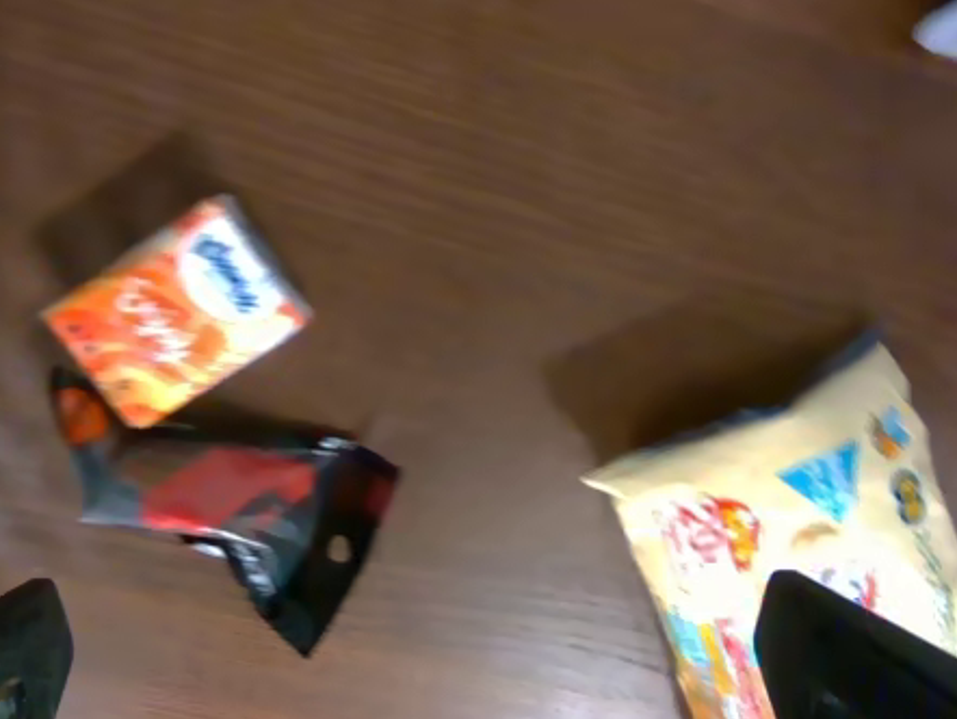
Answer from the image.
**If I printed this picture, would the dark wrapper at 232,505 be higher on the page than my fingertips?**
yes

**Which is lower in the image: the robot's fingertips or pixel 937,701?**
pixel 937,701

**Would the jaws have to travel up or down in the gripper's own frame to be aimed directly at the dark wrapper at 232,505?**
down

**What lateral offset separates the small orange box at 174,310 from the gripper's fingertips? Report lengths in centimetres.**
8.2 cm to the left

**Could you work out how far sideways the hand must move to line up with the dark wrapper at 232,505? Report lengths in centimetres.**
6.6 cm to the left

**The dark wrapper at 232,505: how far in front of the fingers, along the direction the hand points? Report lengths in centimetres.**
roughly 13.5 cm

